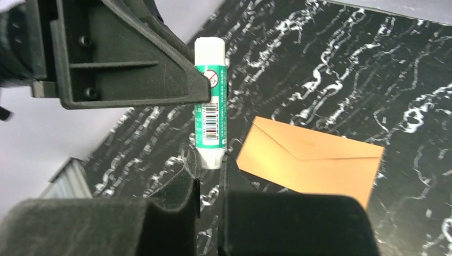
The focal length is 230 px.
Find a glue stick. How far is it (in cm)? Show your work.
Pixel: (211, 116)
Endpoints: (210, 37), (210, 169)
Span in the image = 169 - 37 = 132 px
Real span ≈ 7.3 cm
Distance = focal length · real span / span in the image = 230 · 7.3 / 132 = 12.7 cm
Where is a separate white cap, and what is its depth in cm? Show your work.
Pixel: (209, 45)
Endpoints: (194, 51), (224, 51)
Span in the image = 224 - 194 = 30 px
Real span ≈ 1.7 cm
Distance = focal length · real span / span in the image = 230 · 1.7 / 30 = 13.0 cm
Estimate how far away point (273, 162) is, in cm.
40.9
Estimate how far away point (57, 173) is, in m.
0.671
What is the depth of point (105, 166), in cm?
60.5
